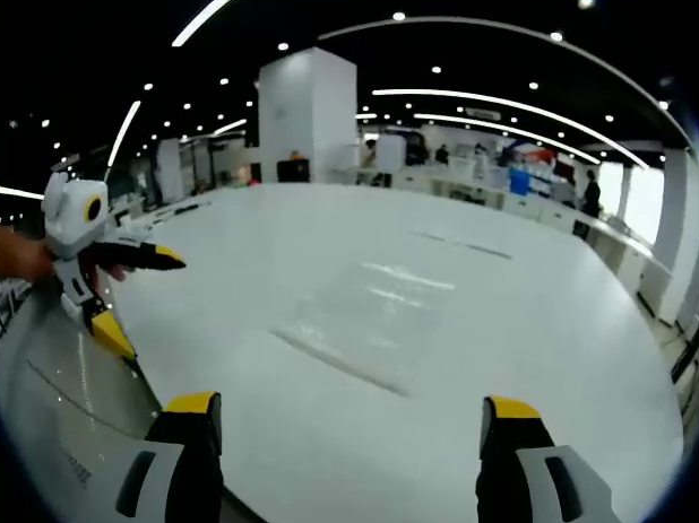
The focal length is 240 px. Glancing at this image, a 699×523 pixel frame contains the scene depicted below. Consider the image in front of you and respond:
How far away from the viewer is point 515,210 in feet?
6.229

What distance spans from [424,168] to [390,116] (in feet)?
10.171

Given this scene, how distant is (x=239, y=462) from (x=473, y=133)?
18.710 ft

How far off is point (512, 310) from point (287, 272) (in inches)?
14.02

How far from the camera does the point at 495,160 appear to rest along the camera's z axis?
4.111m

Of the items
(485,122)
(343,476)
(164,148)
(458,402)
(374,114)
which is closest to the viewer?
(343,476)

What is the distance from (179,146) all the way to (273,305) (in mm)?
5404

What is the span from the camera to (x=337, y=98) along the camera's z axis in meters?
2.318

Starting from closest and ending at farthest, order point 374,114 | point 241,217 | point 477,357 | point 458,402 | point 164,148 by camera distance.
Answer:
1. point 458,402
2. point 477,357
3. point 241,217
4. point 164,148
5. point 374,114

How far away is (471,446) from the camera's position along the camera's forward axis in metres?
0.128

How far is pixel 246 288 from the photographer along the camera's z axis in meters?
0.337

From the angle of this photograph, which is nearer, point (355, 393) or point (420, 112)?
point (355, 393)

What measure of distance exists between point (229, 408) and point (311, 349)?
105 millimetres

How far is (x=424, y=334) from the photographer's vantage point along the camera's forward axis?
0.827ft

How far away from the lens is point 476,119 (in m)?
3.944

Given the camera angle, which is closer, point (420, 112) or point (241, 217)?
point (241, 217)

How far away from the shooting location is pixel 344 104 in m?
2.429

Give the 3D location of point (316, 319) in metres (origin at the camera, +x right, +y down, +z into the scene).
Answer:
(-0.040, 0.069, 0.278)

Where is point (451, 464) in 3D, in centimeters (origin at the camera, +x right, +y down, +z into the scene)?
(7.7, 14.9, 11.7)

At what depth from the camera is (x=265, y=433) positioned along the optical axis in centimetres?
14.5

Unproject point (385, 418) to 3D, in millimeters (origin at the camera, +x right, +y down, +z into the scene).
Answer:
(29, 127, 162)

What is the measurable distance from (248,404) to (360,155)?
107.59 inches
